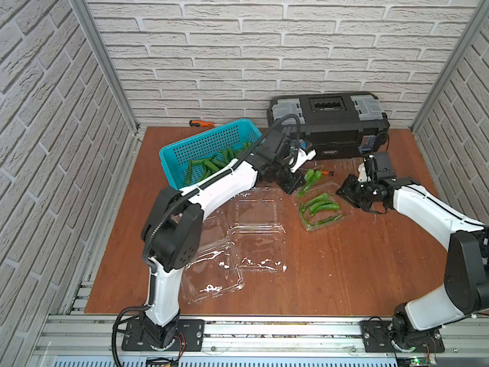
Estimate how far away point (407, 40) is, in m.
0.981
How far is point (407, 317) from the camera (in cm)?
65.7
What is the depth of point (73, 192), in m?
0.873
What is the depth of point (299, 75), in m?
1.098
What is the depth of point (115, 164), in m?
1.141
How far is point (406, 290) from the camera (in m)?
0.836
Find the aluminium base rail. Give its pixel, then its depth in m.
(230, 348), 0.743 m
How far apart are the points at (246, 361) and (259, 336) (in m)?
0.066
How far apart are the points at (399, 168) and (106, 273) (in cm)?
105.0
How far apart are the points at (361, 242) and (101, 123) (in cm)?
95.7
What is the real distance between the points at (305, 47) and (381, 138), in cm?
41.0
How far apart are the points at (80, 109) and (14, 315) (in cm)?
55.7
